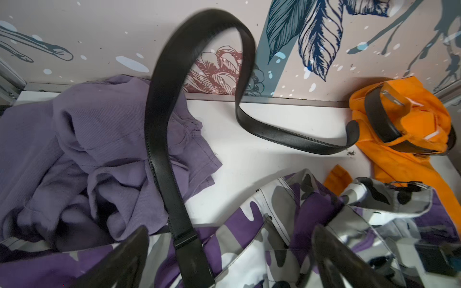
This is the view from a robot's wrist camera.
Is the dark strap at (383, 126) right of the gripper or left of it?
Right.
Robot self-check: advance 60 cm in gripper direction; still short of the dark strap at (383, 126)? Yes or no?
No.
